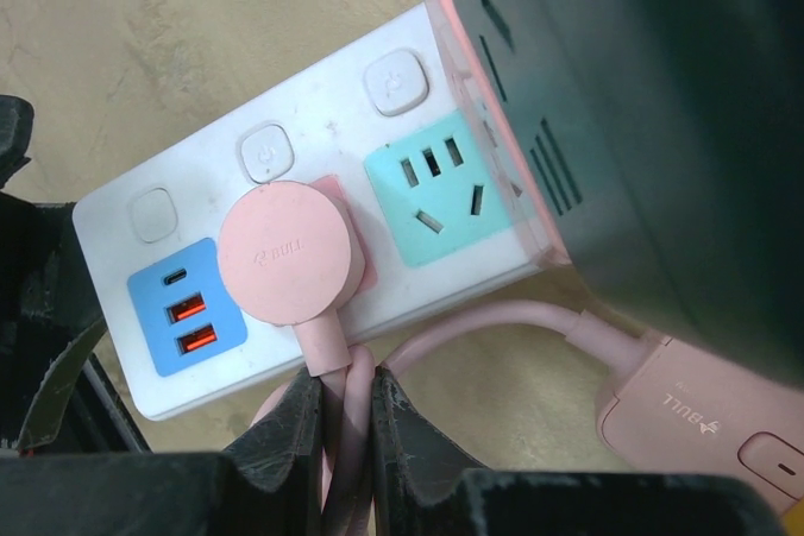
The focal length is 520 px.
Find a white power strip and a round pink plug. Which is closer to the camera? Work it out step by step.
White power strip: at (303, 133), depth ~ 14.5 cm
Round pink plug: at (289, 250), depth ~ 12.3 cm
Depths: 12.3 < 14.5
Closer to the camera: round pink plug
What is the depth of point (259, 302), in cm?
12.4
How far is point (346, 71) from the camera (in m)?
0.141
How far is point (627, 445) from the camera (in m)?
0.138
